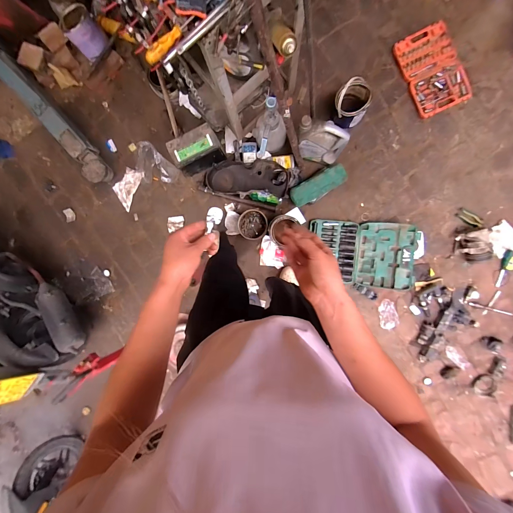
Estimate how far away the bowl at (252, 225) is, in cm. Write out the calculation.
Edge pixels: (253, 208), (253, 240)
Real size: about 16.7 cm
Apparent size = 240 - 208 = 32 px
Focal length: about 260 px
Distance from the camera = focal length * real size / apparent size = 260 * 16.7 / 32 = 135.7 cm
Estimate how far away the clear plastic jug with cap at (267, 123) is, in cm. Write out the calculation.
Edge pixels: (266, 97), (277, 151)
Real size: about 23.6 cm
Apparent size = sqrt((277 - 266)^2 + (151 - 97)^2) = 55 px
Distance from the camera = focal length * real size / apparent size = 260 * 23.6 / 55 = 111.6 cm
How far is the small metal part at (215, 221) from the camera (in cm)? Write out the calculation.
Edge pixels: (215, 206), (209, 233)
Real size: about 5.0 cm
Apparent size = sqrt((215 - 209)^2 + (233 - 206)^2) = 28 px
Distance from the camera = focal length * real size / apparent size = 260 * 5.0 / 28 = 46.4 cm
